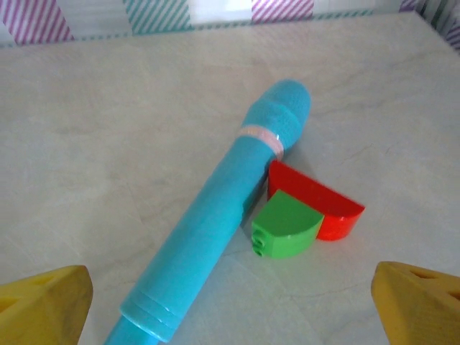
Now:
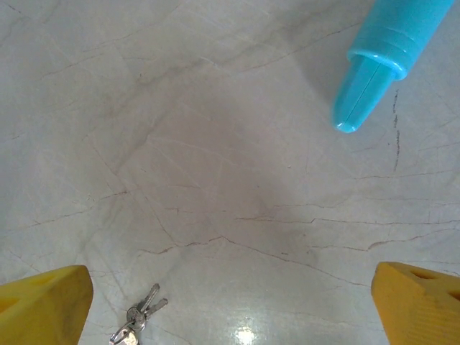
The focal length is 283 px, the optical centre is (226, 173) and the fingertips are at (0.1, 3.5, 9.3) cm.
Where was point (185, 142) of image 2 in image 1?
out of view
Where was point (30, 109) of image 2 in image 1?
out of view
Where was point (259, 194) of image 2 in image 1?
out of view
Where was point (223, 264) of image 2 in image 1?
out of view
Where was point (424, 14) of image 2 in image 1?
[178, 287]
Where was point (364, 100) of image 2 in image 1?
out of view
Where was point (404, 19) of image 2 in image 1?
[158, 286]
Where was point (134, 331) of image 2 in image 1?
out of view
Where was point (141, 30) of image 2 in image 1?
out of view
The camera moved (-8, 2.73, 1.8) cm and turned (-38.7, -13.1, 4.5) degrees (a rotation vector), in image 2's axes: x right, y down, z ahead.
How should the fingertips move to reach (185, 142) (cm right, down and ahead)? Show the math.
Same point in image 1: out of view, so can't triangulate
Depth by eye: about 19.9 cm
Right of the camera = (x - centre x) * depth / focal length = (185 - 226) * 19.9 / 283 = -2.9 cm
Down from the camera = (y - centre y) * depth / focal length = (142 - 173) * 19.9 / 283 = -2.2 cm
From the fingertips = (right, down, depth) - fingertips = (-2.9, -2.2, 19.9) - (0.1, 3.5, 9.3) = (-3.0, -5.7, 10.6) cm
Between the fingers? no
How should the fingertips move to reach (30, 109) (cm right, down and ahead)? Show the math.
Same point in image 1: out of view, so can't triangulate
Depth by eye: about 24.5 cm
Right of the camera: about -17.2 cm
Down from the camera: about -5.6 cm
From the fingertips = (right, down, depth) - fingertips = (-17.2, -5.6, 24.5) - (0.1, 3.5, 9.3) = (-17.3, -9.1, 15.2) cm
Between the fingers? no
